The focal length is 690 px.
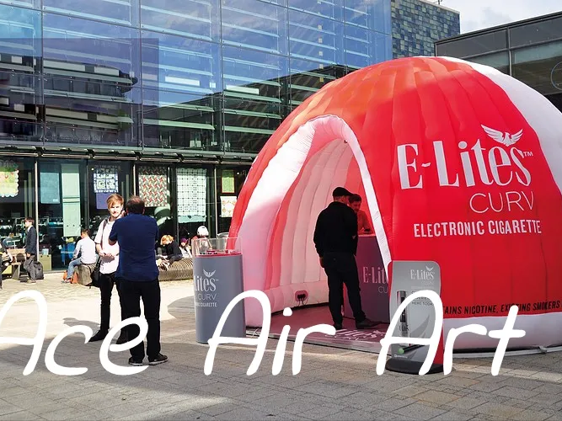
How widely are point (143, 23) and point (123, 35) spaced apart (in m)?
0.90

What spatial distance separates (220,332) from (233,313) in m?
0.30

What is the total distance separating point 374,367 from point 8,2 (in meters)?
17.7

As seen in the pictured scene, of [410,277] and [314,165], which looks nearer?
[410,277]

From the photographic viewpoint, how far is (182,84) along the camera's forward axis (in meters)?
23.9

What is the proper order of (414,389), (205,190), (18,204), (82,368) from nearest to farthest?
1. (414,389)
2. (82,368)
3. (18,204)
4. (205,190)

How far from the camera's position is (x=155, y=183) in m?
23.2

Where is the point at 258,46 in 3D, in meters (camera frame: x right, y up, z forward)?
(-0.87, 6.23, 26.10)

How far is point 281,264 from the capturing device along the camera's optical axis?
11.4 metres

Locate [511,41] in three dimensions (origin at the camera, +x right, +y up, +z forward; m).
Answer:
(8.69, 6.38, 26.50)

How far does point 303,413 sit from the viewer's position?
5470 millimetres

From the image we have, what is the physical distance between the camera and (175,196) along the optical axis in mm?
23758

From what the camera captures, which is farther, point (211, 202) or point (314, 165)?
point (211, 202)

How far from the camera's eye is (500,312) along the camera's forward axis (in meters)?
7.55

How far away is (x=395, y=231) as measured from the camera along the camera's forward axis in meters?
7.71

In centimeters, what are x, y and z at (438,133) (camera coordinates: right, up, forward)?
(179, 88, 796)

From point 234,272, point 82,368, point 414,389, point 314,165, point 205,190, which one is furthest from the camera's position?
point 205,190

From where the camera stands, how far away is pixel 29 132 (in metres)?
20.4

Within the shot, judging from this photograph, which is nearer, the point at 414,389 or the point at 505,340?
the point at 414,389

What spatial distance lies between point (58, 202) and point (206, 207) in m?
5.64

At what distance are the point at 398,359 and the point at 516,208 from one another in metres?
2.19

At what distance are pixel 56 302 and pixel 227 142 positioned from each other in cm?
1215

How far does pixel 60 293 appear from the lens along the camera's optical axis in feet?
52.1
